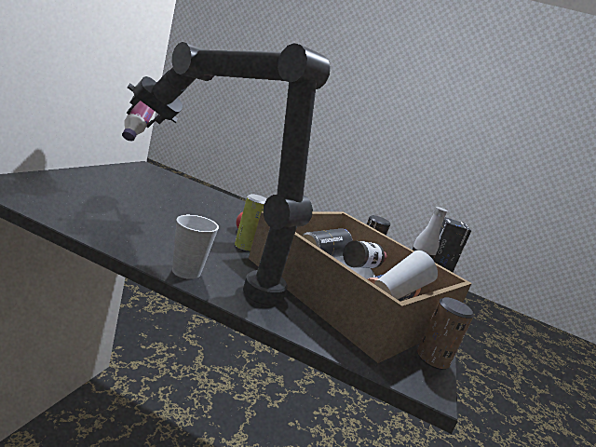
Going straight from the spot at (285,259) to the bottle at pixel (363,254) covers 0.196 m.
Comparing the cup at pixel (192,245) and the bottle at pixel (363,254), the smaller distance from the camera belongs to the cup.
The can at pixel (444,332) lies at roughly 0.740 m from the camera.
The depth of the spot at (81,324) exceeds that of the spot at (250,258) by 0.540 m.
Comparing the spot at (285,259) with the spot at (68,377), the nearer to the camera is the spot at (285,259).
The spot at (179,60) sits 0.878 m from the camera.
